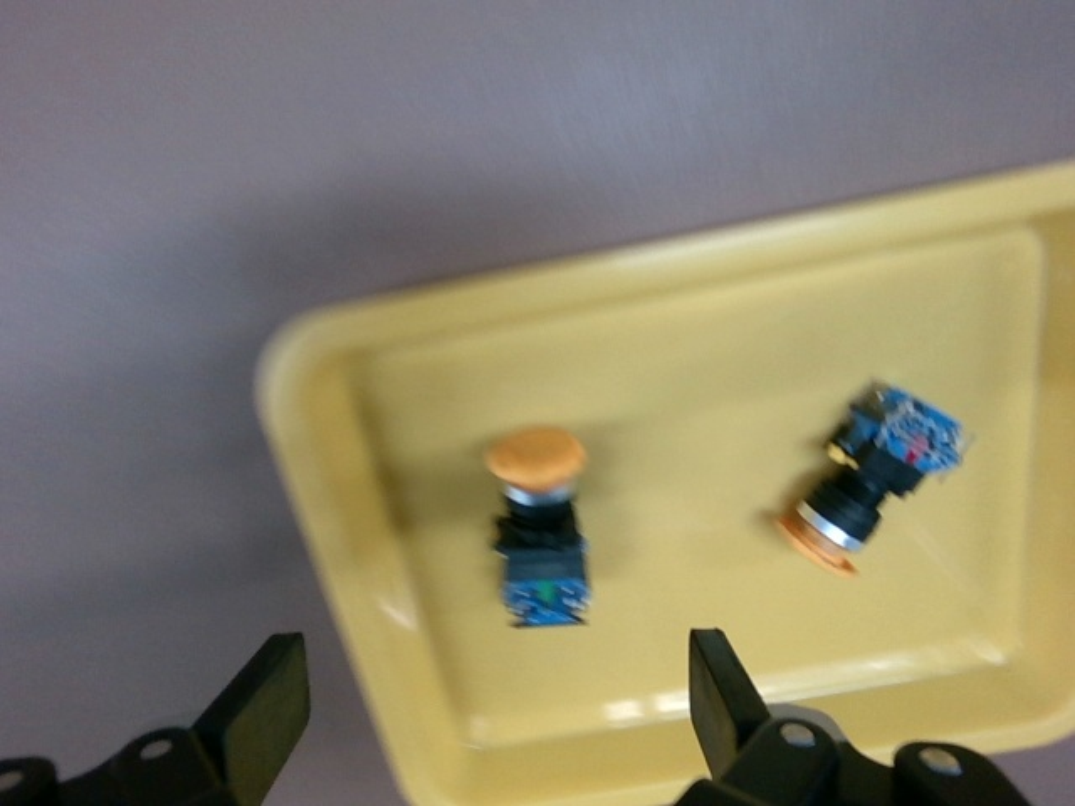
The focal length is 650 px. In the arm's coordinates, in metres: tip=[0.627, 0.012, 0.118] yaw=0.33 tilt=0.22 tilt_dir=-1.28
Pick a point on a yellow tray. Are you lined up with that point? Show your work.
Yellow tray: pixel (702, 360)
Spot straight below the gripper: (513, 479)
Gap right in the picture ~ 0.077 m
Gap up in the picture ~ 0.040 m
Picture right, in the arm's axes = (cos(yaw), sin(yaw)) = (cos(0.33), sin(0.33)) = (0.946, 0.324)
Picture up, in the arm's axes = (-sin(yaw), cos(yaw)) = (-0.324, 0.946)
Move = gap right * picture right + gap up * picture up = 0.077 * (0.946, 0.324) + 0.040 * (-0.324, 0.946) = (0.060, 0.063) m
Goal = tip + move = (0.627, 0.012) + (0.060, 0.063) = (0.687, 0.075) m
Length of the move = sqrt(0.060**2 + 0.063**2) = 0.087 m
Lined up (within 0.02 m)? 0.087 >= 0.02, so no
